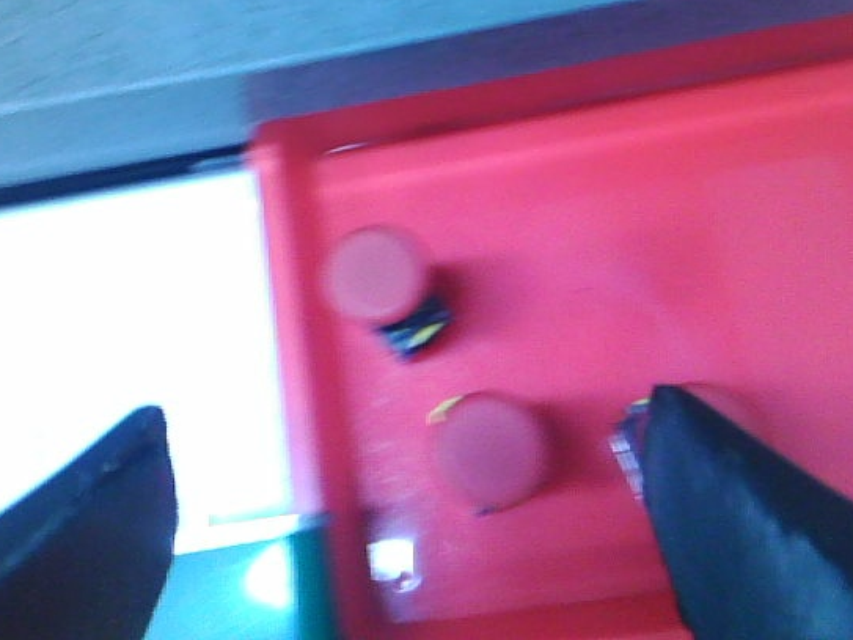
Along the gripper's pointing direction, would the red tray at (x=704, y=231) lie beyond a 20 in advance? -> No
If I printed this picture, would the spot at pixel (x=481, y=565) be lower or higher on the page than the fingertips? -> In the picture, the spot at pixel (x=481, y=565) appears lower than the fingertips.
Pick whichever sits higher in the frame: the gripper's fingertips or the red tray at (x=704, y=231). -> In the frame, the red tray at (x=704, y=231) appears higher than the gripper's fingertips.
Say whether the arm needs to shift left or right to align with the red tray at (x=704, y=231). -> The side of the gripper that the red tray at (x=704, y=231) is on is the right.
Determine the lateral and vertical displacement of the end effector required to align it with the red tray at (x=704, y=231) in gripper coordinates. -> The sideways and vertical offset from the gripper's axis to the red tray at (x=704, y=231) is 5.3 in to the right and 1.8 in down.
